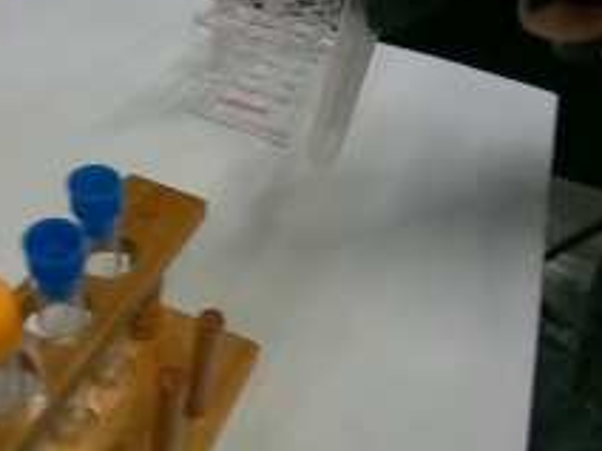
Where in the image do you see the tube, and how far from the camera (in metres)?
(347, 66), 0.257 metres

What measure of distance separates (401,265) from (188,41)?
29.6cm

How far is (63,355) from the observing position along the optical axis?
17.2 cm

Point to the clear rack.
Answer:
(262, 49)

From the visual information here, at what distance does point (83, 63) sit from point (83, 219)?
1.118 feet

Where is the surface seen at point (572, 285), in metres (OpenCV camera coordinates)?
(0.562, 0.128, 1.379)

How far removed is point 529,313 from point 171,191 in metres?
0.215

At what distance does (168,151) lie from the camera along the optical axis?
1.329 feet

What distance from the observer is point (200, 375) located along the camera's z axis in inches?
8.85

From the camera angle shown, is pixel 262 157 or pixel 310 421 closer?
pixel 310 421

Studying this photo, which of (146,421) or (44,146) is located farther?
(44,146)

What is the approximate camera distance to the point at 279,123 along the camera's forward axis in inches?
17.00

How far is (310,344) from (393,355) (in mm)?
41

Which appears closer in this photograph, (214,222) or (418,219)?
(214,222)

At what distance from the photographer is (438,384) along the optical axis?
0.302 m

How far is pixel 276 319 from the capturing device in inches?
12.30

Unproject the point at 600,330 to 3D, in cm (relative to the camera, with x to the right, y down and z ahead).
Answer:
(3.9, 1.4, 8.7)

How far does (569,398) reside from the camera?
36.1 cm

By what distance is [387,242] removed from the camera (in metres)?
0.375
